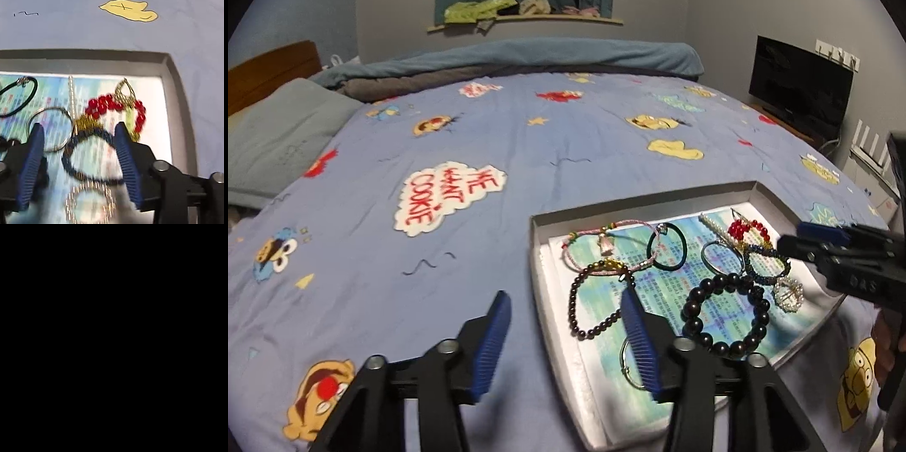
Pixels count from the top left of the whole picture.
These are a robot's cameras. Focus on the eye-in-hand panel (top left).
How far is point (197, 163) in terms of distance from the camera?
13.2 cm

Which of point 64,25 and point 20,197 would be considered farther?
point 64,25

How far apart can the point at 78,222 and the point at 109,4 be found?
1.081 feet

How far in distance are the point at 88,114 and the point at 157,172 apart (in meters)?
0.12

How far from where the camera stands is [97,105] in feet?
0.65

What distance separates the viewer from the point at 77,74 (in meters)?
0.22

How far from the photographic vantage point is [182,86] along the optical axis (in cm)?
17.1

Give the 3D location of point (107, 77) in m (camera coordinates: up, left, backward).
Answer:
(0.038, 0.005, -0.219)

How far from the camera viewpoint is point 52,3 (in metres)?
0.32

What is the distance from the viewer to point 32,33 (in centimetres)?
26.9

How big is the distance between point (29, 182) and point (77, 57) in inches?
6.09

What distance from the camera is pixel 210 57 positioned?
0.25 meters

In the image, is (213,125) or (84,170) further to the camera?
(213,125)

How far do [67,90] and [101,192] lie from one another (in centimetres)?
11.1

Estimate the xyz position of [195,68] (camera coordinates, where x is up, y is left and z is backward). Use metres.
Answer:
(0.050, -0.107, -0.235)

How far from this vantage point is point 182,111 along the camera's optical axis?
0.548ft

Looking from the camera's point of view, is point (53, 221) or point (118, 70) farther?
point (118, 70)
